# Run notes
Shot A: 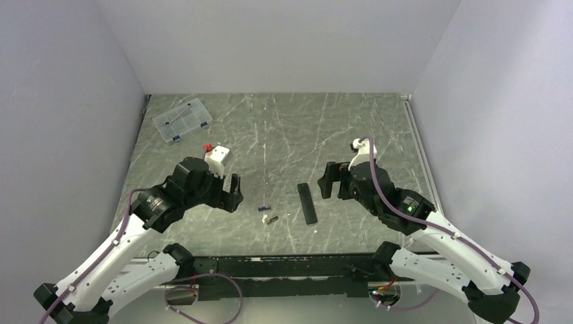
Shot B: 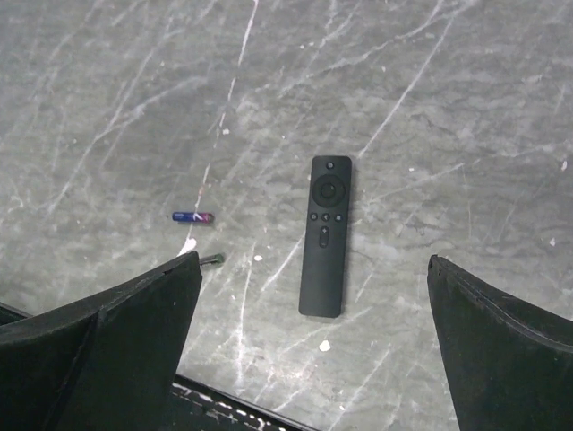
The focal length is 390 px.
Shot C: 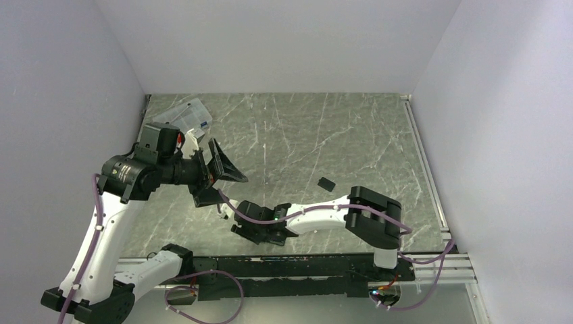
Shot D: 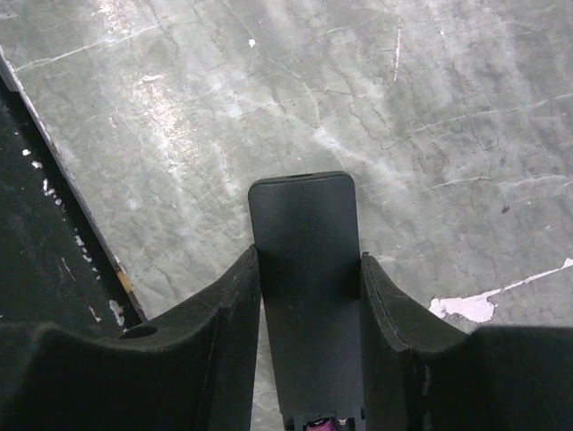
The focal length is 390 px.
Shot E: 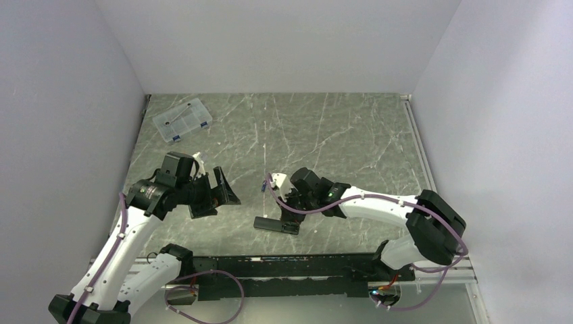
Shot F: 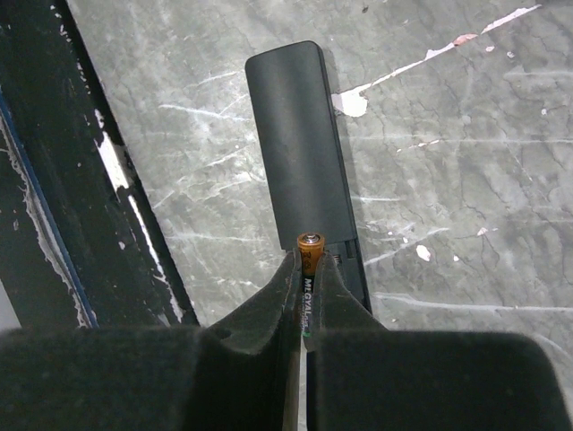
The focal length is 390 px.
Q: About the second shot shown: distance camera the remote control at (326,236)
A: About 14.1 in
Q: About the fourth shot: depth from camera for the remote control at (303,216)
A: About 5.4 in
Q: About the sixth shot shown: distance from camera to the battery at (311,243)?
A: About 5.4 in
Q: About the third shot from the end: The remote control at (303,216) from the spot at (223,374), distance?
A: About 2.6 in
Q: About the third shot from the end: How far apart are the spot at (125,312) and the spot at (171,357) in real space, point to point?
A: About 4.6 in
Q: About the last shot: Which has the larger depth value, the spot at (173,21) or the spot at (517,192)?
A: The spot at (173,21)
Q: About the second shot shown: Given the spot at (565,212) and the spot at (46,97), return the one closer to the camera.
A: The spot at (565,212)
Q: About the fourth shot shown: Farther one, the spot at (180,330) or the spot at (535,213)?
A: The spot at (535,213)
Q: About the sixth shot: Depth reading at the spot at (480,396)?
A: About 1.1 in
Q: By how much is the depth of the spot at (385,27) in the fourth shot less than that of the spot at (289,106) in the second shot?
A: 10.8 in
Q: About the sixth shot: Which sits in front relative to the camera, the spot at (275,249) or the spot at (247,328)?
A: The spot at (247,328)
